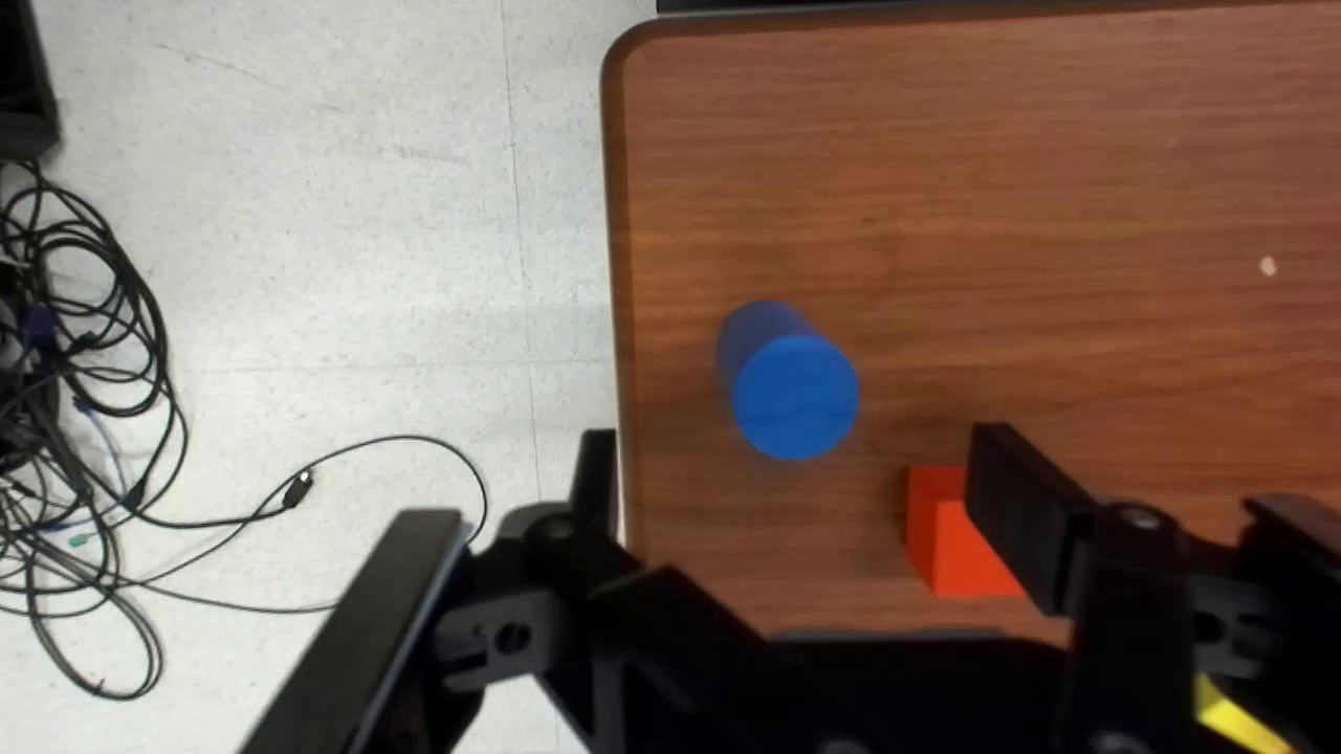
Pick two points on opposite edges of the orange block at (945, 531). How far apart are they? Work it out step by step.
True size: about 4.1 cm
Edge pixels: (914, 467), (977, 596)
Size in pixels = sqrt((977 - 914)^2 + (596 - 467)^2) = 144 px
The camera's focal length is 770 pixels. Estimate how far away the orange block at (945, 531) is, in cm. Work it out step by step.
Depth = focal length * true size / size in pixels = 770 * 4.1 / 144 = 21.9 cm
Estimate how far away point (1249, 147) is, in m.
0.219
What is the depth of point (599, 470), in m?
0.138
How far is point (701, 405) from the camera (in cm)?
24.1
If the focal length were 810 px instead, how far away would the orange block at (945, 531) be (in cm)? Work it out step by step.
Depth = focal length * true size / size in pixels = 810 * 4.1 / 144 = 23.1 cm
